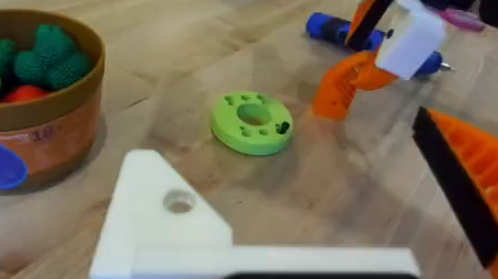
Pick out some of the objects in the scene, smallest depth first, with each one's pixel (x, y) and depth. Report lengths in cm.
red toy tomato: [25, 92]; 31.9 cm
green toy broccoli: [54, 62]; 33.1 cm
green plastic ring: [247, 122]; 44.3 cm
blue screwdriver: [333, 30]; 62.2 cm

